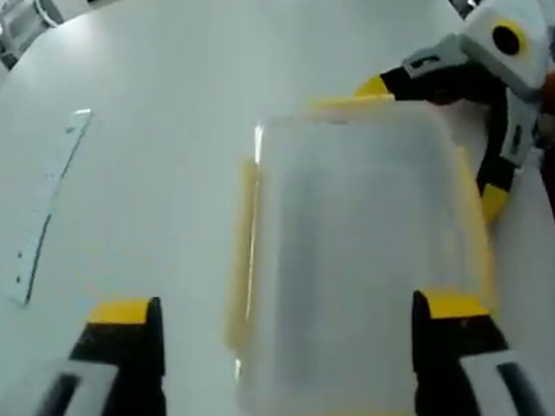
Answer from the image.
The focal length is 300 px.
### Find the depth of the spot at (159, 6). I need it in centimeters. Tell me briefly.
The spot at (159, 6) appears at a camera distance of 48.7 cm.

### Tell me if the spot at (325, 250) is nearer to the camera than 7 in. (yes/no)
no

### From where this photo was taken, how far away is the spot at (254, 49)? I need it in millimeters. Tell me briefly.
The spot at (254, 49) has a depth from the camera of 355 mm.

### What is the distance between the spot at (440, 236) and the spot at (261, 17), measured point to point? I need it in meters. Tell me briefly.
Taking depth into account, the spot at (440, 236) and the spot at (261, 17) are 0.398 m apart.

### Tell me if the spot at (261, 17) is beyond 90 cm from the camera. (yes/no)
no

